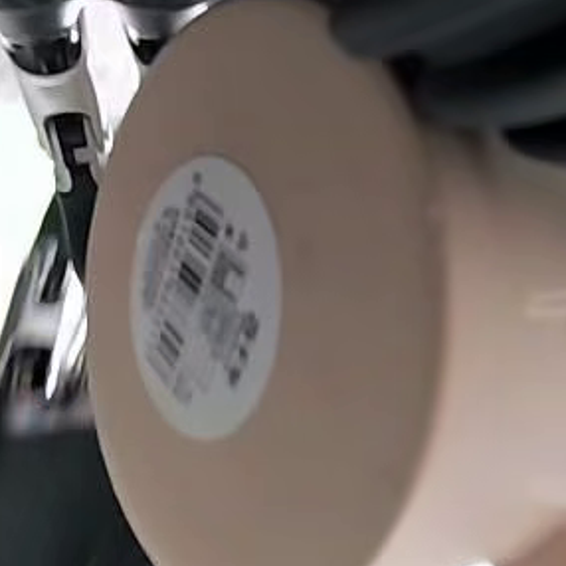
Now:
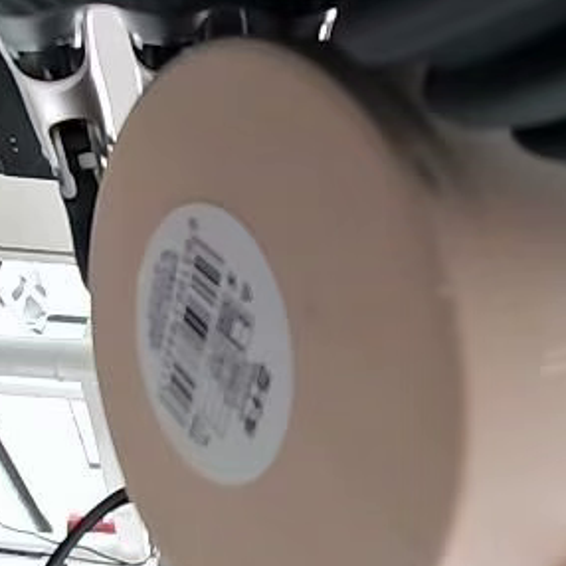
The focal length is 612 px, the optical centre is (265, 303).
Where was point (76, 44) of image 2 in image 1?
on the gripper
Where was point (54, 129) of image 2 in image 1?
on the gripper
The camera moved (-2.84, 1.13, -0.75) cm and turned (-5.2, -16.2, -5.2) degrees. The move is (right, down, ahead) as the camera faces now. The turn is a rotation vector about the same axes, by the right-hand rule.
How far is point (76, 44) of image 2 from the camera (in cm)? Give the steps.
In image 1: it moves with the camera, so can't triangulate
Depth by eye ≈ 10.9 cm
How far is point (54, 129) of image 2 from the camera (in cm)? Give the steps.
In image 1: it moves with the camera, so can't triangulate
Depth by eye ≈ 13.7 cm
